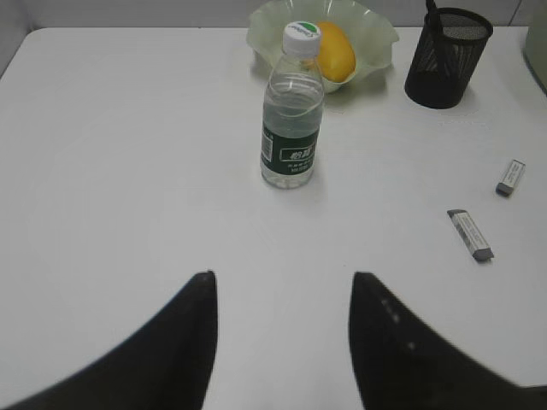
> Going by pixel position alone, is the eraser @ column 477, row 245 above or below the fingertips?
The eraser @ column 477, row 245 appears above the fingertips in the image.
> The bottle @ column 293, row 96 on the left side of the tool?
No.
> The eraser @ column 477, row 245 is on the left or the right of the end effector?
Right, no doubt.
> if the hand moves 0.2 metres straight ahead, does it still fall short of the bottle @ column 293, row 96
Yes.
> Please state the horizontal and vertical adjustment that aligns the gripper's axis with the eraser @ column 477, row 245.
Move 7.6 inches to the right and 4.9 inches down.
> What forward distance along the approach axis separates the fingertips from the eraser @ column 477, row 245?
Something like 10.6 inches.
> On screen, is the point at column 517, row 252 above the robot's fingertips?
Yes.
